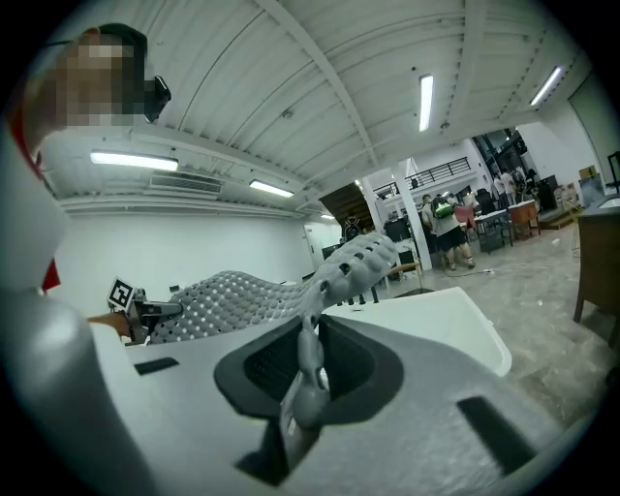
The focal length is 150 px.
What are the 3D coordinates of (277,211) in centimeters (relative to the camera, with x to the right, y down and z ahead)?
(-99.6, -99.7, 423.8)

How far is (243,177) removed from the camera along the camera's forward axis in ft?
8.875

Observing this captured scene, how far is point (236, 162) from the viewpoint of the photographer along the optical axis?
1988 mm

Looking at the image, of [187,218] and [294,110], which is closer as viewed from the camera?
[294,110]

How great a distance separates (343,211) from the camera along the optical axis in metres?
4.867

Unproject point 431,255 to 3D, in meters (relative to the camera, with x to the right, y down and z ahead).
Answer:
(2.858, 0.242, 2.892)

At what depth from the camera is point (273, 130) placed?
1814 mm

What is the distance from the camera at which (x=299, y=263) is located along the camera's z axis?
16.789 feet

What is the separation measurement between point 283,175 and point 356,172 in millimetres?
1977

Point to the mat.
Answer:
[243,296]

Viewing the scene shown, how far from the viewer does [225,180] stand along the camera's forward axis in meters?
2.371

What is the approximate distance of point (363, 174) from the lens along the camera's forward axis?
349.4 cm

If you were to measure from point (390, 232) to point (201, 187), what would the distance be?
424.3 cm

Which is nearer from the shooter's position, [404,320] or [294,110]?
[404,320]

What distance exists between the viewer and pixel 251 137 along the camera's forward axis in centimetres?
180.5

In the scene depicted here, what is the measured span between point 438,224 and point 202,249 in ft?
15.441

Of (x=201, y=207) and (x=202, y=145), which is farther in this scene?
(x=201, y=207)

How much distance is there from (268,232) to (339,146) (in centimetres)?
301.9
